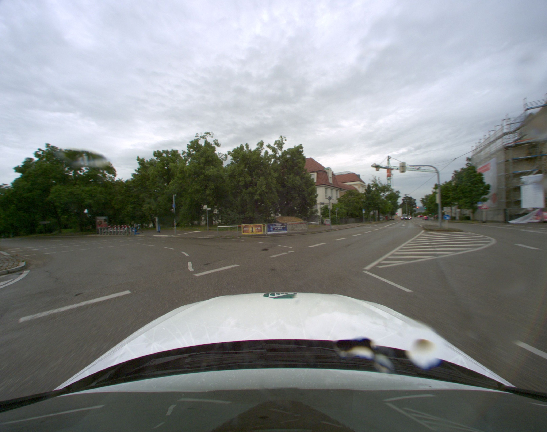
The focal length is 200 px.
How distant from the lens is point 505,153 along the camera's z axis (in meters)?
32.3

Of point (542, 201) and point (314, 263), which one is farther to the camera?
point (542, 201)

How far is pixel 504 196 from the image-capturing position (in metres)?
31.2

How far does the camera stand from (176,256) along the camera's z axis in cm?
863

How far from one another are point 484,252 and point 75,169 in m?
45.9

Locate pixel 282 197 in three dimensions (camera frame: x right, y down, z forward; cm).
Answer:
(81, -258, 3064)

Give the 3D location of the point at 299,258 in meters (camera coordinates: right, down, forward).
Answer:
(0.81, 1.53, 7.28)

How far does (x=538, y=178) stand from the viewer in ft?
87.4

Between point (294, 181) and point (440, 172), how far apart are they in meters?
16.4

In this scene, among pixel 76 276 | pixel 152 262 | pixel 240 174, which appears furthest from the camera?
pixel 240 174

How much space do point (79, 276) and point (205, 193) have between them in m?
21.1

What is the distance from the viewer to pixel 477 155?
41.7 m

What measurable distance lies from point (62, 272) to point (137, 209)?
34.2 m

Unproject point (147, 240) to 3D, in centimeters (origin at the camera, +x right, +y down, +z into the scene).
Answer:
(-1067, 207, 1680)

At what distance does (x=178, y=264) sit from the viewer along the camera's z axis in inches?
281

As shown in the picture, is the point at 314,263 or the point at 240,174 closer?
the point at 314,263

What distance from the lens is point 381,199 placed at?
48505 mm

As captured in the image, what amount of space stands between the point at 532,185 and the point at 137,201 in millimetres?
55306

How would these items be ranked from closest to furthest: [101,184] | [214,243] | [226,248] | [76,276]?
[76,276], [226,248], [214,243], [101,184]

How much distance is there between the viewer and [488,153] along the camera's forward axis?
36.2 meters

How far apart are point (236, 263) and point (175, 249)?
18.6 ft

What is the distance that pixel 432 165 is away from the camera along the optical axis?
18.2 metres

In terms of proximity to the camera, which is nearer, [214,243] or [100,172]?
[214,243]
